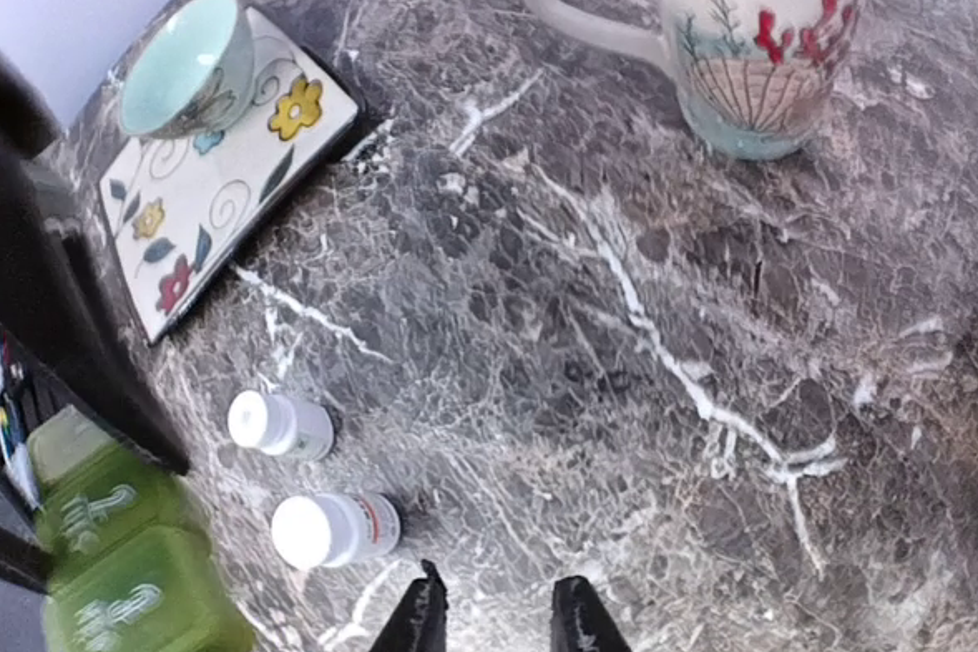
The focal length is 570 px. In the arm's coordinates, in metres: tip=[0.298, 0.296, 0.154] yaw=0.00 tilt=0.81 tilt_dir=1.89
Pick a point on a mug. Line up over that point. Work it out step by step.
Mug: pixel (215, 83)
Where the gripper would land: (605, 535)
Gap right in the picture ≈ -0.206 m
Gap up in the picture ≈ 0.249 m
Picture right, in the arm's axes = (cos(yaw), sin(yaw)) = (cos(0.00), sin(0.00)) = (1.000, 0.000)
Picture up, in the arm's axes = (-sin(yaw), cos(yaw)) = (0.000, 1.000)
Move = gap right · picture right + gap up · picture up = -0.206 · (1.000, 0.000) + 0.249 · (0.000, 1.000) = (-0.206, 0.249) m
Goal = tip + move = (0.298, 0.296) + (-0.206, 0.249) = (0.092, 0.545) m
Distance to move = √((-0.206)² + 0.249²) = 0.323 m
Already lined up (within 0.02 m)? 0.323 ≥ 0.02, so no
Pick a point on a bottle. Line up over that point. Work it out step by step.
Bottle: pixel (269, 423)
Where the gripper would land: (605, 535)
Gap right in the picture ≈ -0.138 m
Gap up in the picture ≈ 0.047 m
Picture right, in the arm's axes = (cos(yaw), sin(yaw)) = (cos(0.00), sin(0.00)) = (1.000, 0.000)
Picture up, in the arm's axes = (-sin(yaw), cos(yaw)) = (0.000, 1.000)
Move = gap right · picture right + gap up · picture up = -0.138 · (1.000, 0.000) + 0.047 · (0.000, 1.000) = (-0.138, 0.047) m
Goal = tip + move = (0.298, 0.296) + (-0.138, 0.047) = (0.160, 0.343) m
Distance to move = √((-0.138)² + 0.047²) = 0.146 m
Already lined up (within 0.02 m)? 0.146 ≥ 0.02, so no
